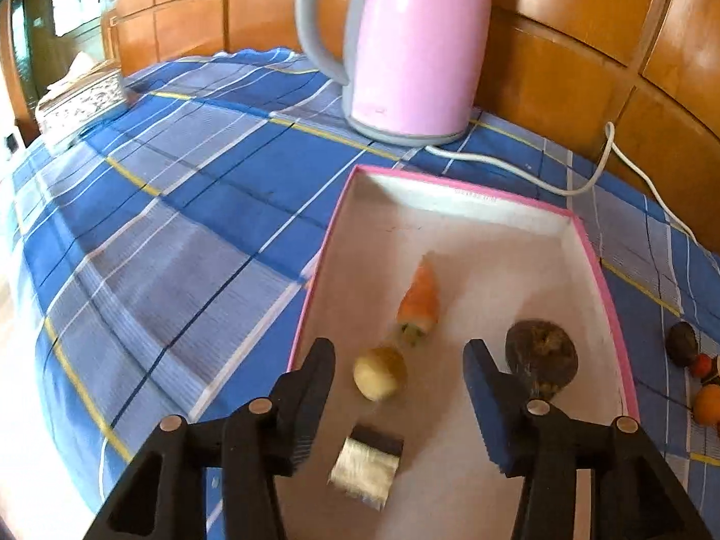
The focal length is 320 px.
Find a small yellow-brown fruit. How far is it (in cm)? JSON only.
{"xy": [380, 373], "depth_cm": 13.3}
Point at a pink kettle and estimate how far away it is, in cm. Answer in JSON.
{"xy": [415, 27], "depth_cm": 21.1}
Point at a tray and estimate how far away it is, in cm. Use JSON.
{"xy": [467, 207], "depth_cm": 23.3}
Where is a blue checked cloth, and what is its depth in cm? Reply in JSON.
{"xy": [159, 233], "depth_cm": 19.0}
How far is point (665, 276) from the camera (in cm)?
26.0
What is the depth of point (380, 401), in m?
0.145
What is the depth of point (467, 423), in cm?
14.2
